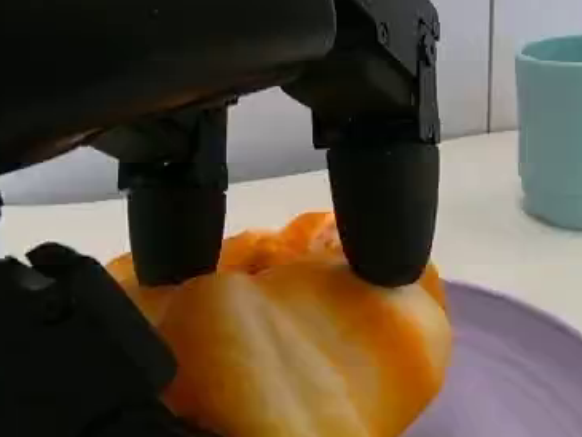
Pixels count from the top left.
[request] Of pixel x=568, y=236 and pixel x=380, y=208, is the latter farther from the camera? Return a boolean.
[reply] false
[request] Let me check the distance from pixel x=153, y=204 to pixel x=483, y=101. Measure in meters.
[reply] My estimate is 0.377 m.
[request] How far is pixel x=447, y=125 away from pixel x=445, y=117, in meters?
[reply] 0.007 m
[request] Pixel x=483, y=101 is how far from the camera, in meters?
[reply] I'd say 0.473 m.
